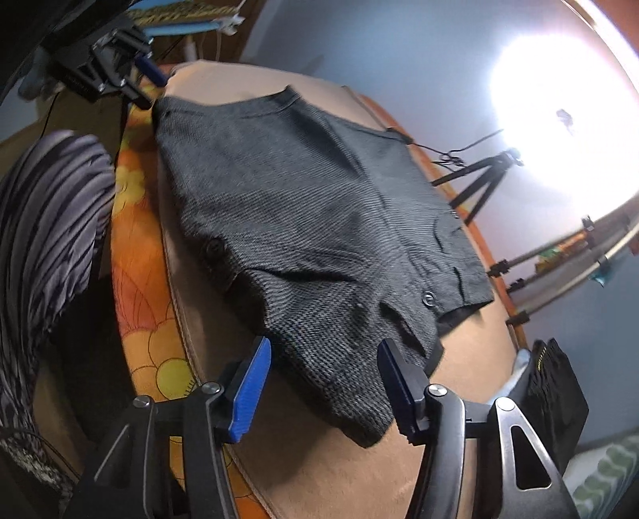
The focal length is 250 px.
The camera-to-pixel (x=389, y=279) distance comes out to 18cm.
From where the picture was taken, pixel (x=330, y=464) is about 15cm away.
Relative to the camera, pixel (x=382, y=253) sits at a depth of 20cm.
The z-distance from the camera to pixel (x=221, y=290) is 17cm.
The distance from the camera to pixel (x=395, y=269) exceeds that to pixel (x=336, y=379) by 7cm.
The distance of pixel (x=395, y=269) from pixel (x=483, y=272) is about 23cm.
